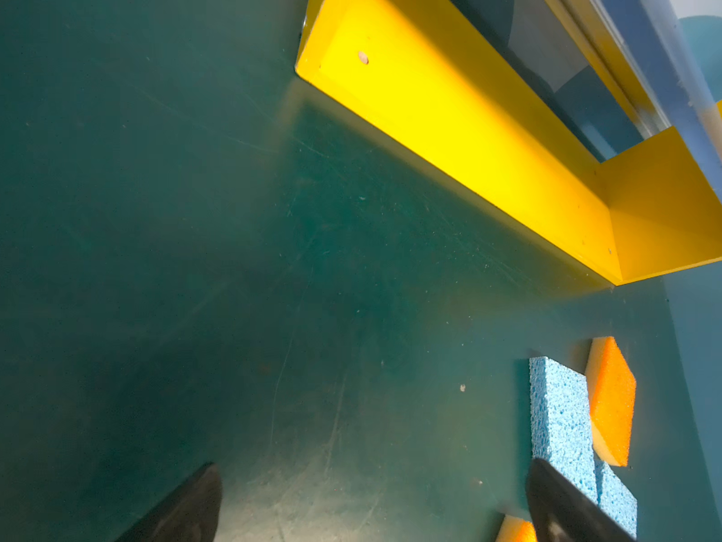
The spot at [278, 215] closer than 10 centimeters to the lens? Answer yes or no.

no

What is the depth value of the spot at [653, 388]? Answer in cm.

The estimated depth of the spot at [653, 388] from the camera is 42.3 centimeters.

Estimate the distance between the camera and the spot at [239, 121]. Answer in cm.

The distance from the camera to the spot at [239, 121] is 18.0 centimeters.

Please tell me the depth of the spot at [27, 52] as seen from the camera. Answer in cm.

The distance from the camera to the spot at [27, 52] is 13.8 centimeters.

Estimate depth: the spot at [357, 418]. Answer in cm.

Measured from the camera, the spot at [357, 418] is 16.5 centimeters away.

